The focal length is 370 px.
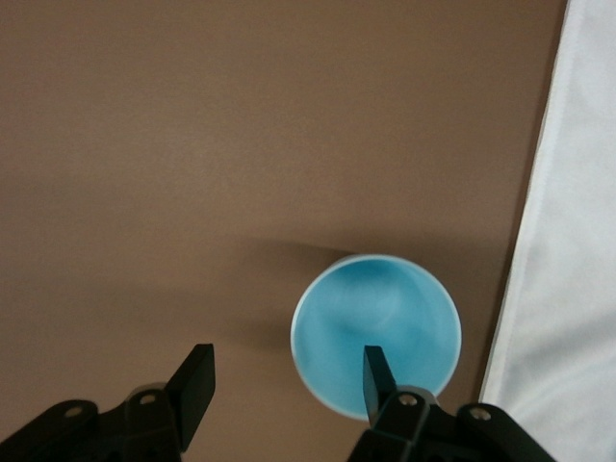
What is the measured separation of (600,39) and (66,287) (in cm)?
38.4

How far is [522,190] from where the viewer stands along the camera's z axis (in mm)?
240

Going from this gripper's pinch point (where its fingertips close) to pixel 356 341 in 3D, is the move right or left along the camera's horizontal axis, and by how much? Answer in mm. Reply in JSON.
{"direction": "right", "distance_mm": 40}

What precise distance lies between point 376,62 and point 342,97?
0.031 m

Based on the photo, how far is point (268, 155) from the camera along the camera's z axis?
0.244 m

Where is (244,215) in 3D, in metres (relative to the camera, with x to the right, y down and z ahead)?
(-0.044, -0.013, 0.248)

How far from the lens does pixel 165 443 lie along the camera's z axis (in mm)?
87

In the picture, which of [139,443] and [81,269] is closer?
[139,443]

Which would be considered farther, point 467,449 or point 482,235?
point 482,235

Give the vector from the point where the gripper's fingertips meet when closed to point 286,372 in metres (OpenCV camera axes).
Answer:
(-0.007, 0.032, 0.090)

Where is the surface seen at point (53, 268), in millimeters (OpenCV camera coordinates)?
(-177, 23, 254)

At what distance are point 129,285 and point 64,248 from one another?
0.167 ft

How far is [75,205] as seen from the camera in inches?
9.87

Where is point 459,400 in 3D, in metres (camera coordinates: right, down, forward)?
(0.101, 0.113, 0.252)

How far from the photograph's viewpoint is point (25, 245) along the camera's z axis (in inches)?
9.99

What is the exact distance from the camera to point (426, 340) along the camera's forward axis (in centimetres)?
20.2

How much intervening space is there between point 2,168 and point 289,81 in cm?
20.3

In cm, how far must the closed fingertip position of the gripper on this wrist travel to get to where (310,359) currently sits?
2.9

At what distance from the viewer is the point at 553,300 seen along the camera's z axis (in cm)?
24.4

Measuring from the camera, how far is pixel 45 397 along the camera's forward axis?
0.855 ft

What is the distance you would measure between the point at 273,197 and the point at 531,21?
198 millimetres

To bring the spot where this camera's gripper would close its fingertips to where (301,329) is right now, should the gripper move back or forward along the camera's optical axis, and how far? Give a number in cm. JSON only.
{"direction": "forward", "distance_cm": 3.3}

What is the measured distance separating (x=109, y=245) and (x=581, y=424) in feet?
1.120

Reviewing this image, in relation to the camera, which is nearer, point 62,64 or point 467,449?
point 467,449

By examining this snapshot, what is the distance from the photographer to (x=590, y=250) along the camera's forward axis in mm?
242
